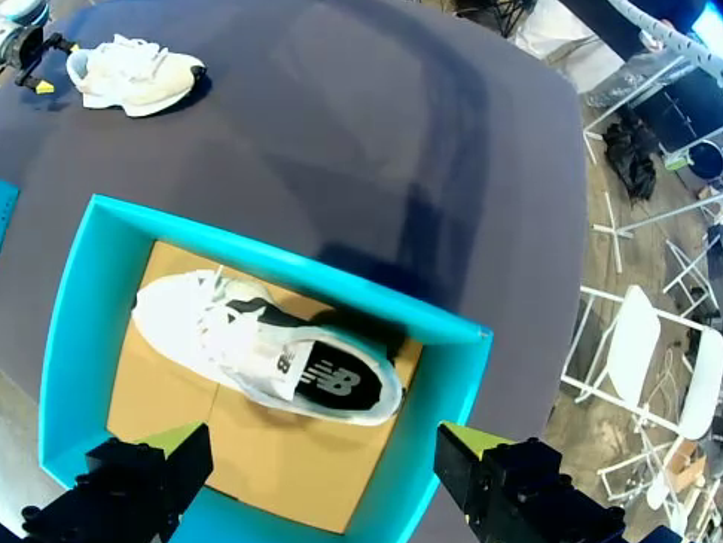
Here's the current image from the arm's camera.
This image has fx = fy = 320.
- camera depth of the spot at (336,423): 0.330 m
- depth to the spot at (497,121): 0.444 m
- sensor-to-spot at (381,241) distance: 0.378 m
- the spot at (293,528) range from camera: 0.280 m
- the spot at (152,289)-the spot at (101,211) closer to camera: the spot at (101,211)
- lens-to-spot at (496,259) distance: 0.396 m
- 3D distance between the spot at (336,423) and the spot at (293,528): 0.153 m
